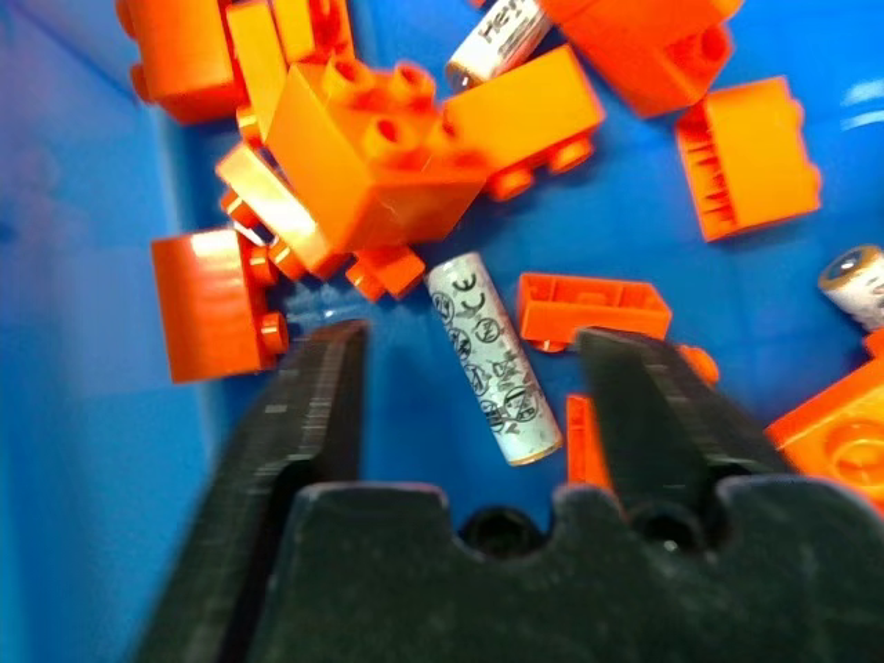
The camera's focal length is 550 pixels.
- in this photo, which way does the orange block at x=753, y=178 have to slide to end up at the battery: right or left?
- left
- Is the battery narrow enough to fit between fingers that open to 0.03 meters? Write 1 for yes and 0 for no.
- 1
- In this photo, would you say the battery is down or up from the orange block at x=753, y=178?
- down
